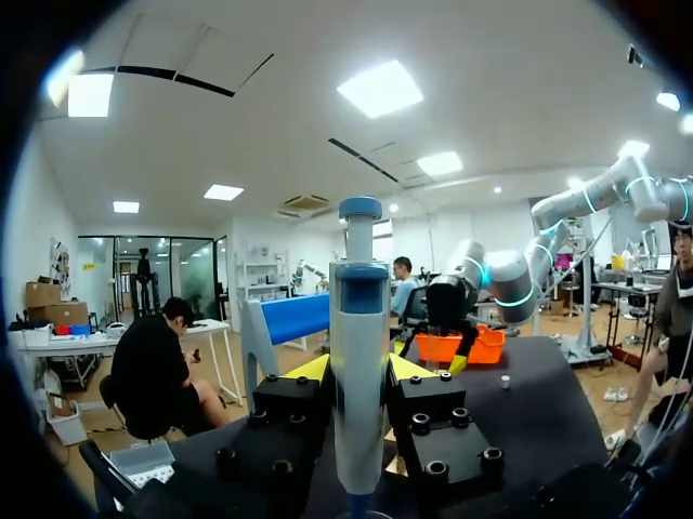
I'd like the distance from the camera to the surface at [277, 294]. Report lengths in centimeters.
~493.8 centimeters.
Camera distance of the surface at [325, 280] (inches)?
~121.7 inches.
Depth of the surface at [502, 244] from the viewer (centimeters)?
~453.9 centimeters.
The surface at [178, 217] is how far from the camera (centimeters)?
~389.1 centimeters.
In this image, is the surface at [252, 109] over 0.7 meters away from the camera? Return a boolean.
True
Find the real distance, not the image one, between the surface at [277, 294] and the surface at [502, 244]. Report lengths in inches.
~208.4 inches.
